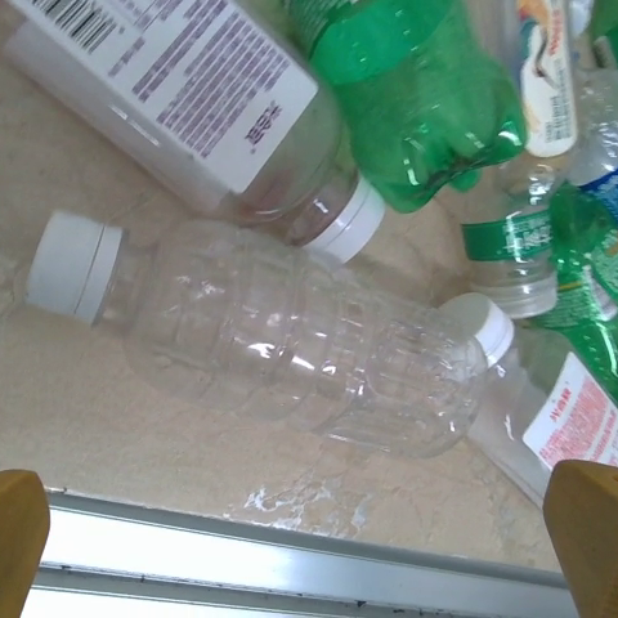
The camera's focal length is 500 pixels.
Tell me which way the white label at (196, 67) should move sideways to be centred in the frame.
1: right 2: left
1

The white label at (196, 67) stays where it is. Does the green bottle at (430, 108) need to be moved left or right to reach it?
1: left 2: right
1

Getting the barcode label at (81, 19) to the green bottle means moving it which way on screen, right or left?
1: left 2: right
2

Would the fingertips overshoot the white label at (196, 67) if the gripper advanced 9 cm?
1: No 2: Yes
1

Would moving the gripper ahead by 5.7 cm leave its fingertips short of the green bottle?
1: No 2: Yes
2

